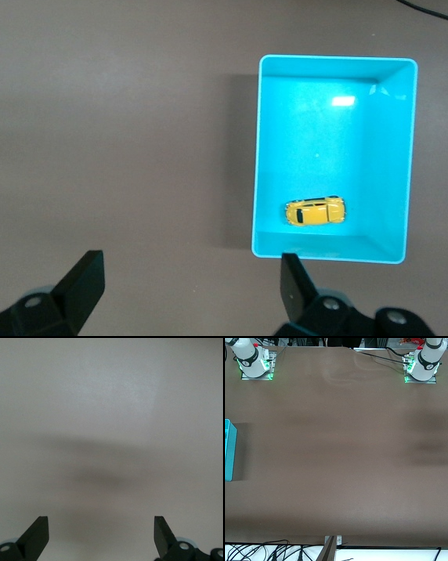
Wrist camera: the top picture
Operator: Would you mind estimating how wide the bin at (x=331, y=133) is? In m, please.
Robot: I'd estimate 0.249 metres.
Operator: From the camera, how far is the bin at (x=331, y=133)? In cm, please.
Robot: That's 56.5 centimetres.
